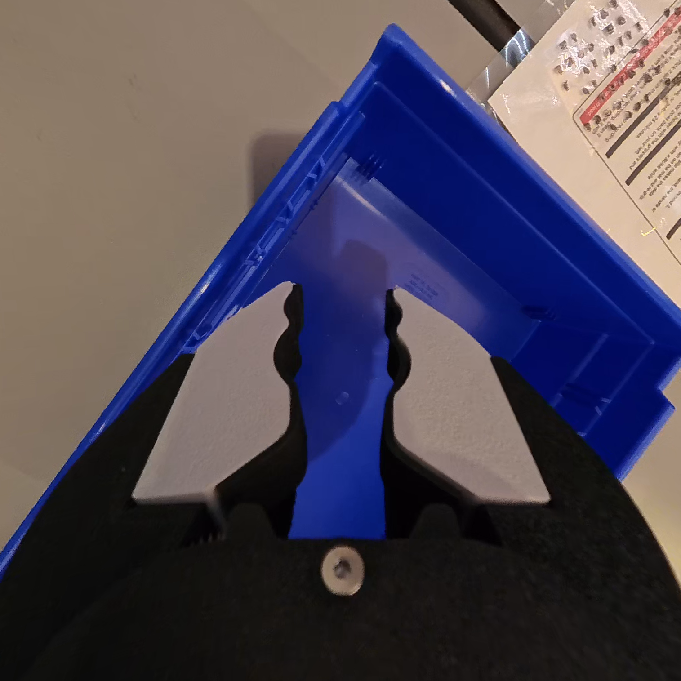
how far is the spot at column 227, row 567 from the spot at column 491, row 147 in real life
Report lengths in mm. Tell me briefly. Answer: 163 mm or so.
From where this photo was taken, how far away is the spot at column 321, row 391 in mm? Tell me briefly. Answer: It's roughly 251 mm from the lens.
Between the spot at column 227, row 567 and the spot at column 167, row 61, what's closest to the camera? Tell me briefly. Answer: That would be the spot at column 227, row 567.
